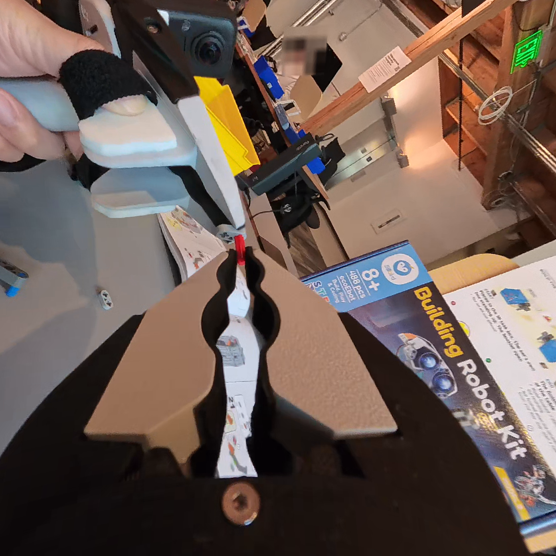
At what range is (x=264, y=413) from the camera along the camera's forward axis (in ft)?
0.26

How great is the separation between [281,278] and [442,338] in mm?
357

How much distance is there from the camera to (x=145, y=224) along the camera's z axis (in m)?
0.33

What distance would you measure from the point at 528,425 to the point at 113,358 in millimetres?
525

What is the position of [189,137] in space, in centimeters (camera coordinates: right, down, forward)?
(-4.2, -6.6, 14.8)

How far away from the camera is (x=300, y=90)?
2.55 m

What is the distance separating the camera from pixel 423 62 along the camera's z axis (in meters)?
3.33

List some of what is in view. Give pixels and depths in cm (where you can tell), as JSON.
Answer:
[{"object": "blue kit box", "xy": [443, 373], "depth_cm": 39.1}, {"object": "small red pin", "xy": [239, 248]}]

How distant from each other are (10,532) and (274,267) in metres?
0.09

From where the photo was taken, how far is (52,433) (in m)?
0.06

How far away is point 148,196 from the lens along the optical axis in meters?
0.17

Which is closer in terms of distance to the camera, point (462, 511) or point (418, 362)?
point (462, 511)

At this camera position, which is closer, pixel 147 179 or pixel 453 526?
pixel 453 526

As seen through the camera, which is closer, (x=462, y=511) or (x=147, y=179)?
(x=462, y=511)

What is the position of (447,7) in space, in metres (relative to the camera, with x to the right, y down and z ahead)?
(2.315, -3.782, 4.777)

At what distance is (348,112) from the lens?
3514 mm

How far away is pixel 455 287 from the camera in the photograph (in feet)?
1.68

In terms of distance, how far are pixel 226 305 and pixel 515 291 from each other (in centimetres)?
52.0
